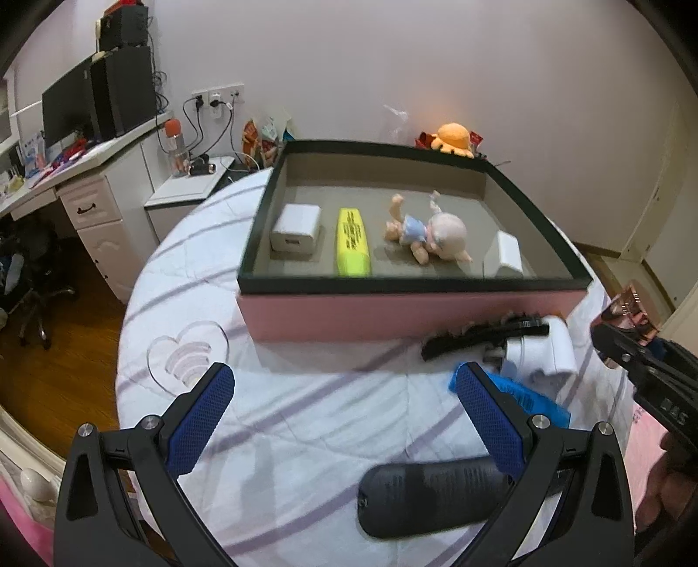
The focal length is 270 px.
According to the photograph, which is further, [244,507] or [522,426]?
[244,507]

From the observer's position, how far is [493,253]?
0.701 feet

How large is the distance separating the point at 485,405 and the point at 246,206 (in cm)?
29.1

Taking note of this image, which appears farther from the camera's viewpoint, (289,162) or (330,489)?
(289,162)

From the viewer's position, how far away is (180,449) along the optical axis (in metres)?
0.059

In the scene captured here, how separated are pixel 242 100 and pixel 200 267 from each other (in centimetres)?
108.9

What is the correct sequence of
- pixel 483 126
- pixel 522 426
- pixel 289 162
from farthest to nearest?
pixel 483 126 > pixel 289 162 > pixel 522 426

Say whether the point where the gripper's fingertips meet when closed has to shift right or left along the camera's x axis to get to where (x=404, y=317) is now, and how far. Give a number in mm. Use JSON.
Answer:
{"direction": "right", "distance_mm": 39}

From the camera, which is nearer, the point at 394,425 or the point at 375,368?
the point at 394,425

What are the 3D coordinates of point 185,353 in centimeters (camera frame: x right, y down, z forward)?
(-10.8, 4.6, 15.8)

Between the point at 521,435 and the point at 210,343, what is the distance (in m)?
0.180

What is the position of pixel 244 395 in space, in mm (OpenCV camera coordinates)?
(-60, 66, 146)

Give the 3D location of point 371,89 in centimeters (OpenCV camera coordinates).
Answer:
(12.1, -83.8, 91.2)

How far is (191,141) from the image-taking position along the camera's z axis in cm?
97.7

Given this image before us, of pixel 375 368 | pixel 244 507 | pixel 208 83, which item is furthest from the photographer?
pixel 208 83

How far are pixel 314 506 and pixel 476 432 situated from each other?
10.6 cm

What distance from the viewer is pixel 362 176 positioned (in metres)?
0.324

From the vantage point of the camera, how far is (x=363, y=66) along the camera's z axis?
83.4 cm

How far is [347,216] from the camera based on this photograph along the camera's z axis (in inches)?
9.90

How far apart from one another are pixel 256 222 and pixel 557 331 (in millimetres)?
224

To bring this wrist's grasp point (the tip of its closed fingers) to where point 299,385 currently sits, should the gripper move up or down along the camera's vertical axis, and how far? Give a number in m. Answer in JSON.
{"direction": "down", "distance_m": 0.025}

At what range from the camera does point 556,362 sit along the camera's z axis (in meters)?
0.125

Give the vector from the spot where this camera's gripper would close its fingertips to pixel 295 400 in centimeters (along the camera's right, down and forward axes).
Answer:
(-2.7, 3.2, 1.7)

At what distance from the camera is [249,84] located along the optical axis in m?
0.850

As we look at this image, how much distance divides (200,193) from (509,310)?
1008mm

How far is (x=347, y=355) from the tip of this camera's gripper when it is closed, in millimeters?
43

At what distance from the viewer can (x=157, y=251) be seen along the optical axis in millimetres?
231
